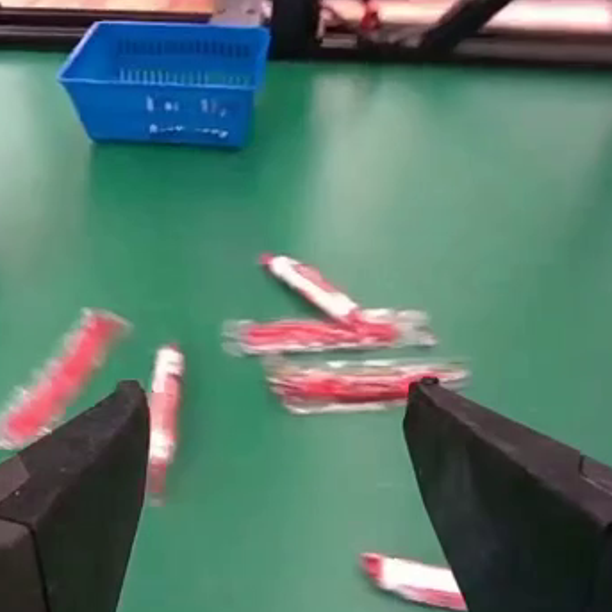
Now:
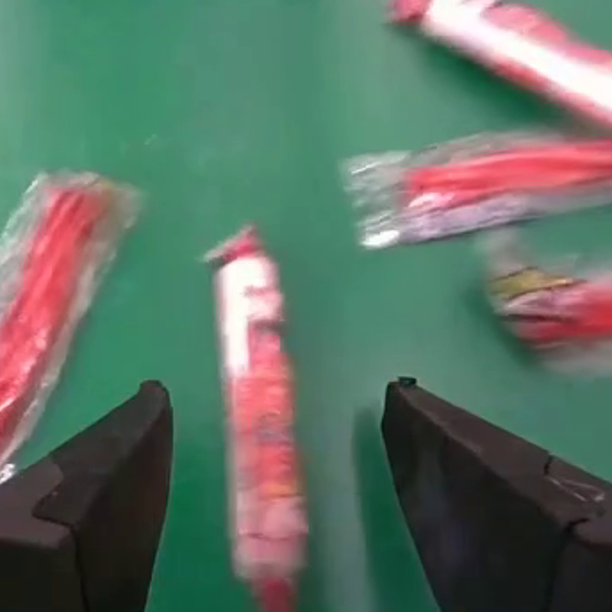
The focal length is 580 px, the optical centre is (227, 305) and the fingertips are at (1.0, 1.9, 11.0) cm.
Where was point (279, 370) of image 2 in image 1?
[175, 392]
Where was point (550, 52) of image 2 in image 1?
[314, 285]
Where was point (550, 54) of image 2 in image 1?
[314, 286]
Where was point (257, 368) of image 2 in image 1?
[166, 390]
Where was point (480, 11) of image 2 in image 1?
[291, 266]
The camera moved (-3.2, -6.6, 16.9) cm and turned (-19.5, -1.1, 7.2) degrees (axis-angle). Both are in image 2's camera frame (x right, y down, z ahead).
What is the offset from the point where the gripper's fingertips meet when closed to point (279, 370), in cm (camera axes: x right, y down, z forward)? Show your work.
Match in image 1: (175, 392)
Lens distortion: small
With the camera's turn undone = (175, 392) rotated by (19.5, 1.1, -7.2) degrees = (185, 198)
Disparity in y = 198 - 370 = -172 px
Pixels from centre = 198 - 305 = -107 px
Depth = (focal length * move down - pixels from centre * move ahead) / disparity = (580 * (-6.6) - (-107) * 16.9) / (-172) = (-3828 - (-1808.3)) / (-172) = -2019.7 / (-172) = 11.7 cm
Right of the camera = (x - centre x) * depth / focal length = (279 - 227) * 11.7 / 580 = 1.0 cm
Down from the camera = (y - centre y) * depth / focal length = (370 - 305) * 11.7 / 580 = 1.3 cm
Offset = (right, down, depth) - fingertips = (1.0, 1.3, 11.7) - (1.0, 1.9, 11.0) = (0.0, -0.6, 0.7) cm
Between the fingers? maybe
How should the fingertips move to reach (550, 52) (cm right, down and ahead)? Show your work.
Match in image 1: (314, 285)
Lens distortion: small
With the camera's turn undone = (314, 285) rotated by (19.5, 1.1, -7.2) degrees = (316, 64)
Disparity in x = 316 - 550 = -234 px
Pixels from centre = 316 - 227 = 89 px
Depth = (focal length * move right - pixels from centre * move ahead) / disparity = (580 * (-3.2) - 89 * 16.9) / (-234) = (-1856 - 1504.1) / (-234) = -3360.1 / (-234) = 14.4 cm
Right of the camera = (x - centre x) * depth / focal length = (550 - 227) * 14.4 / 580 = 8.0 cm
Down from the camera = (y - centre y) * depth / focal length = (52 - 305) * 14.4 / 580 = -6.3 cm
Offset = (right, down, depth) - fingertips = (8.0, -6.3, 14.4) - (1.0, 1.9, 11.0) = (7.0, -8.2, 3.4) cm
Between the fingers? no
